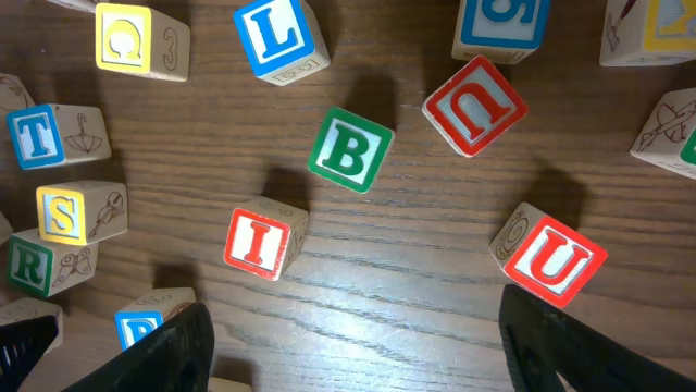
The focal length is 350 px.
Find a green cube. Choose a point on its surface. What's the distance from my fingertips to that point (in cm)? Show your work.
Where the fingertips would meet: pixel (343, 324), depth: about 9.5 cm
Green cube: pixel (353, 141), depth: about 15.2 cm
Ahead = object depth - fingertip depth = 15.2 - 9.5 = 5.7 cm
Right of the fingertips: about 0.4 cm
Down from the fingertips: about -5.8 cm
Distance = sqrt(ahead^2 + right^2 + down^2) = sqrt(5.7^2 + 0.4^2 + (-5.8)^2) = 8.1 cm
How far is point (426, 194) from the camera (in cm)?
17.9
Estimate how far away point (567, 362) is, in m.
0.070
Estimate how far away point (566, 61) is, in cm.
15.8
